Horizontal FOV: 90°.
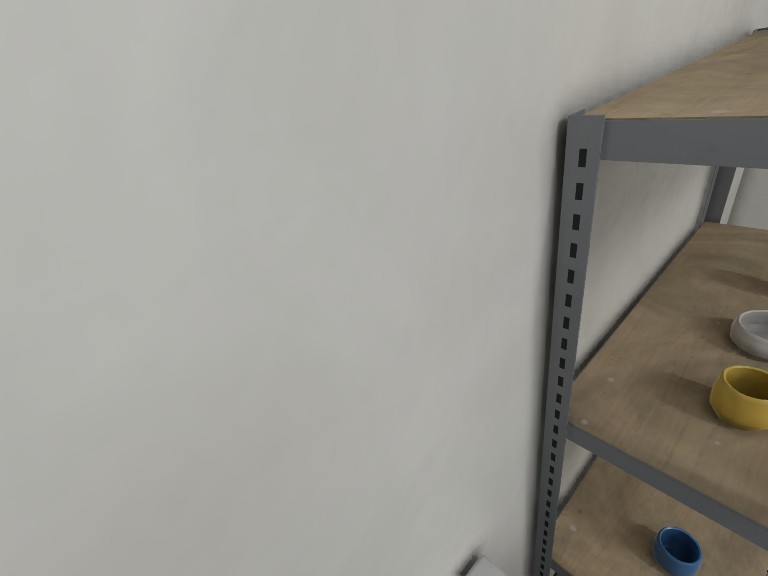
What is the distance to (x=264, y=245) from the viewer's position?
0.23 metres

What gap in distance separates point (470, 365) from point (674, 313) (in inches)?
24.39

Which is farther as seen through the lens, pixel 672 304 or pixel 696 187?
pixel 696 187

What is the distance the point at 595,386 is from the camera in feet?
2.23

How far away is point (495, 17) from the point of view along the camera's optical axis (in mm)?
312

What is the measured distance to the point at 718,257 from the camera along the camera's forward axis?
0.95 m

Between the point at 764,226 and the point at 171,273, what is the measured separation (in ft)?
6.60

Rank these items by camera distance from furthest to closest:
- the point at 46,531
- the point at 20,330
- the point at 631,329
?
1. the point at 631,329
2. the point at 46,531
3. the point at 20,330

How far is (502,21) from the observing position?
1.046ft

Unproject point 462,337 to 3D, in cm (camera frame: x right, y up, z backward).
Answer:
(8.6, -5.4, -42.2)

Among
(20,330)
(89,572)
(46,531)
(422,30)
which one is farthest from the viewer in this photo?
(422,30)

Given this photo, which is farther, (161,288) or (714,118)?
(714,118)

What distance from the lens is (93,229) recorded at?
0.577 feet

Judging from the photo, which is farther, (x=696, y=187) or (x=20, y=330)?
(x=696, y=187)

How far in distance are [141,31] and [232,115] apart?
48 mm

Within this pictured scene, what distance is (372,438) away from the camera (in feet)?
1.20

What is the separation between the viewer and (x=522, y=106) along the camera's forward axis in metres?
0.37

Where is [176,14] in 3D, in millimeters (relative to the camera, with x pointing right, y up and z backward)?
(-94, 124, -174)

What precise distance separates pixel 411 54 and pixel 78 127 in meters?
0.20

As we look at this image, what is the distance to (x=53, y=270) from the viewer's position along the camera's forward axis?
0.17m

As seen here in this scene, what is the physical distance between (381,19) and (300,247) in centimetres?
15.4

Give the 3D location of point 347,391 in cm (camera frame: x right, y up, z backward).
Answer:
(-3.1, -8.7, -32.2)

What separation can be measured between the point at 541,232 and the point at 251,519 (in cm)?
42.7
